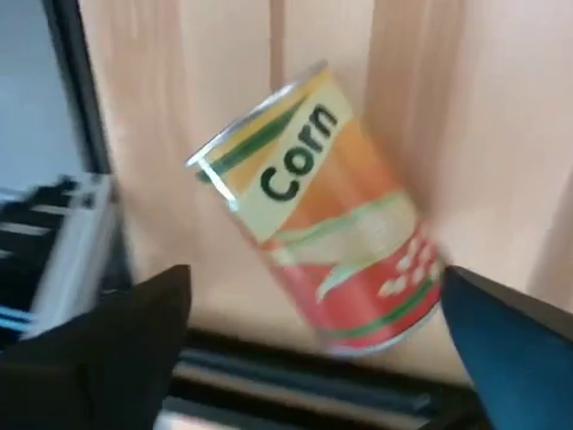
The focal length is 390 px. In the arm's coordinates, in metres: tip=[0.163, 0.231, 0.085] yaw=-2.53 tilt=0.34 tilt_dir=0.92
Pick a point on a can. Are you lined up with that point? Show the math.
Can: pixel (296, 169)
Going straight down, the gripper lands at: (338, 239)
Gap right in the image ~ -0.016 m
Gap up in the image ~ 0.023 m
Image right, in the arm's axes = (cos(yaw), sin(yaw)) = (cos(-2.53), sin(-2.53)) = (-0.819, -0.574)
Image up, in the arm's axes = (-sin(yaw), cos(yaw)) = (0.574, -0.819)
Move = gap right * image right + gap up * image up = -0.016 * (-0.819, -0.574) + 0.023 * (0.574, -0.819) = (0.026, -0.010) m
Target = tip + move = (0.163, 0.231) + (0.026, -0.010) = (0.189, 0.221) m
Length of the move = sqrt(0.026**2 + (-0.010)**2) = 0.028 m
Lined up (within 0.02 m)? 0.028 >= 0.02, so no
